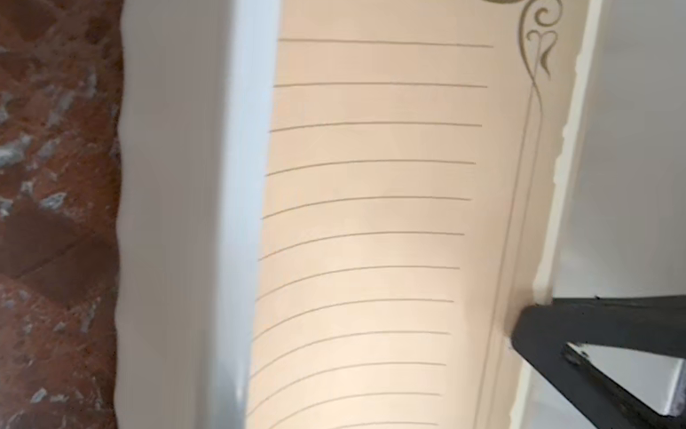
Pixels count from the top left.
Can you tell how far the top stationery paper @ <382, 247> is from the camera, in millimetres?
About 215 millimetres
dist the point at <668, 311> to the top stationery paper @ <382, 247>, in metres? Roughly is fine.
About 0.09 metres
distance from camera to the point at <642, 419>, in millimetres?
About 218 millimetres
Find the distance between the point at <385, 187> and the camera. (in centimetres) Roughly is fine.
About 21 centimetres
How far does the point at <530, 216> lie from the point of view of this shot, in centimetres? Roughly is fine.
About 23 centimetres
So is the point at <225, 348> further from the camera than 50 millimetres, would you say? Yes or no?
Yes
